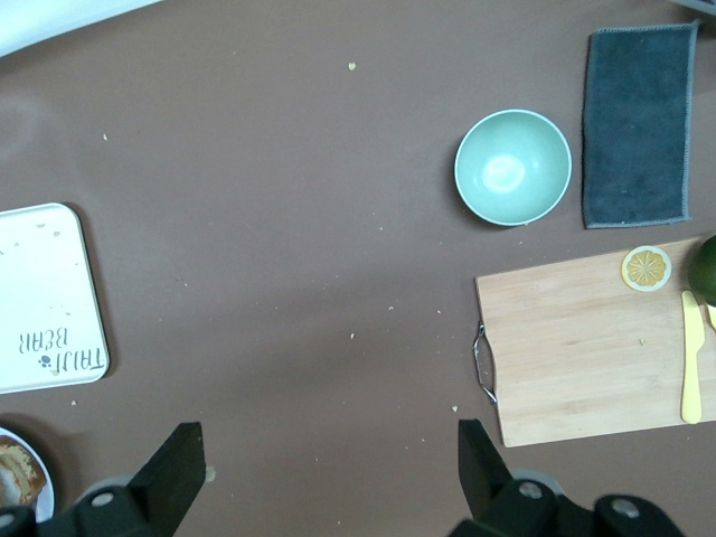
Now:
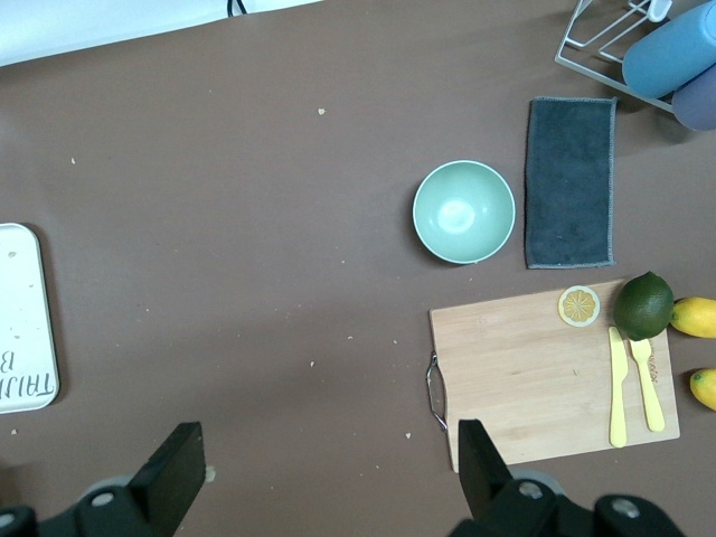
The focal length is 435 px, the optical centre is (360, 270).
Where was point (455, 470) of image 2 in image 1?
[505, 445]
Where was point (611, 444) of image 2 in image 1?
[683, 420]
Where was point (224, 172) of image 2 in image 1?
[253, 139]
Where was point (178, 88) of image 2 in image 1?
[202, 53]
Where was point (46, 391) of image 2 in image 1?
[98, 364]
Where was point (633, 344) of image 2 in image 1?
[712, 309]
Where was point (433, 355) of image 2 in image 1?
[480, 325]
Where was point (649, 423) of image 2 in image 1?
out of view
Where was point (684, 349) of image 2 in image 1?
out of view
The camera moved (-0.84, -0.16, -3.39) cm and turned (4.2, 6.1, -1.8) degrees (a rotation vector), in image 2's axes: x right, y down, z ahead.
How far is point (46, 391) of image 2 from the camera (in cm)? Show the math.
In image 1: (98, 364)
Lens distortion: small
Without the rotation = (98, 364) rotated by (-4.2, -6.1, 1.8) degrees = (21, 397)
Shift in x = 21 − 46 = -25 px
Pixels from centre = 21 − 360 = -339 px
Depth = (focal length × move right − pixels from centre × move ahead) ÷ shift = (435 × (-0.84) − (-339) × (-3.39)) ÷ (-25) = (-365.4 − 1149.21) ÷ (-25) = -1514.61 ÷ (-25) = 60.6 cm
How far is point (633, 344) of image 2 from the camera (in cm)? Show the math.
In image 1: (712, 309)
Lens distortion: small
Without the rotation = (712, 309) rotated by (-4.2, -6.1, 1.8) degrees = (642, 347)
Shift in x = 642 − 633 = 9 px, too small to triangulate
Depth by eye ≈ 60.1 cm
